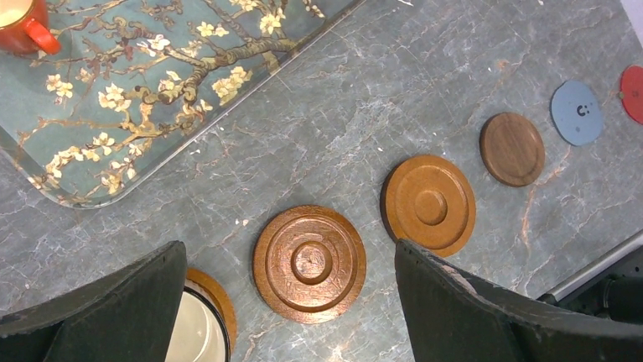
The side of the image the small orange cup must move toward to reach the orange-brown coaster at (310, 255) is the right.
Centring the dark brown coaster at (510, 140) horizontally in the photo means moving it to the left.
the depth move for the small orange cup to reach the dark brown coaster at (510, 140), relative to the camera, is farther
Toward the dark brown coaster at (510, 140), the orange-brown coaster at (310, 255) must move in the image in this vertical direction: up.
